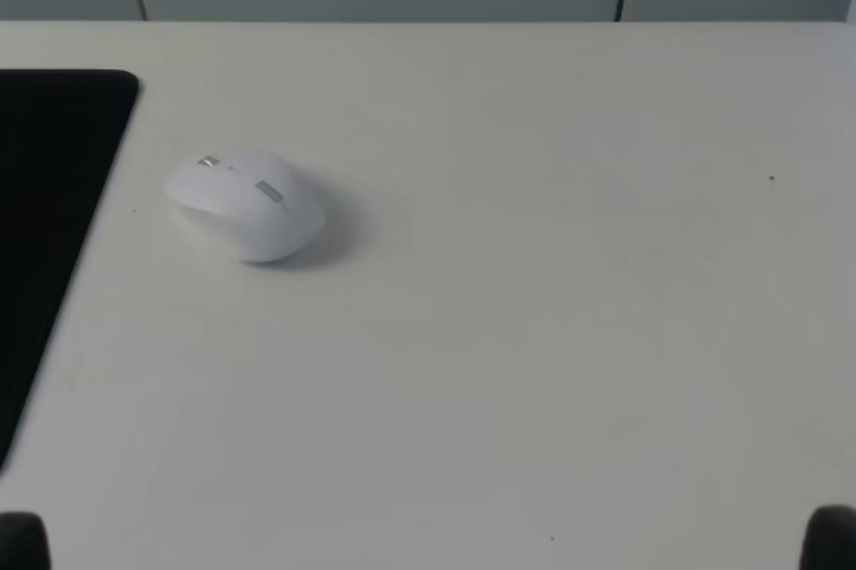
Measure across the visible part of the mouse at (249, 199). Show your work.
True span ≈ 5.2 cm
Edge pixels: (220, 233), (284, 161)
Apparent span = √((284 - 220)² + (233 - 161)²) = 96 px
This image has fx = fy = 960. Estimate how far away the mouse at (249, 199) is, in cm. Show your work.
Depth = focal length × true span / apparent span = 960 × 5.2 / 96 = 52.0 cm
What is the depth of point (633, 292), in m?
0.499
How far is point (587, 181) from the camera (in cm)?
55.3
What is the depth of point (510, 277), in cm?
50.4
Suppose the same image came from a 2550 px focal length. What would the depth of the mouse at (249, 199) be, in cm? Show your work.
Depth = focal length × true span / apparent span = 2550 × 5.2 / 96 = 138.1 cm
